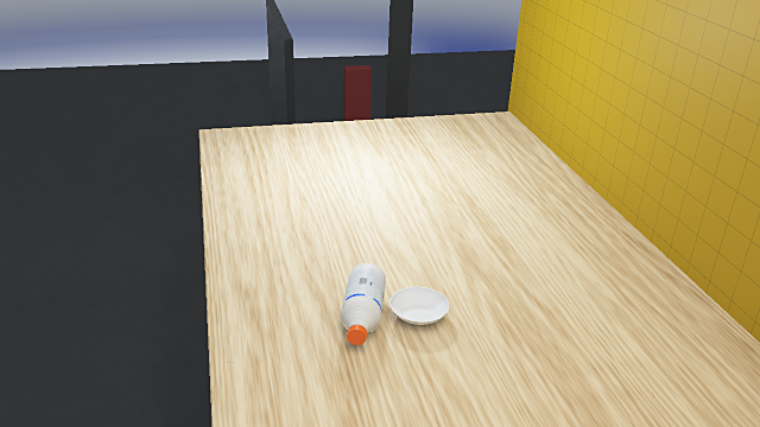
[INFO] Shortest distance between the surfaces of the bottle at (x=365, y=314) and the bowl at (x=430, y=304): 1.1cm
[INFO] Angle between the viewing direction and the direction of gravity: 61 degrees
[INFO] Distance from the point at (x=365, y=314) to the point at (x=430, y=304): 15.2cm
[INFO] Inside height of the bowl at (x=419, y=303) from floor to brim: 2.2cm
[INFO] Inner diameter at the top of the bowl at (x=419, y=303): 9.6cm
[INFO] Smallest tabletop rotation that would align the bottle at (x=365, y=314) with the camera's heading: 4 degrees
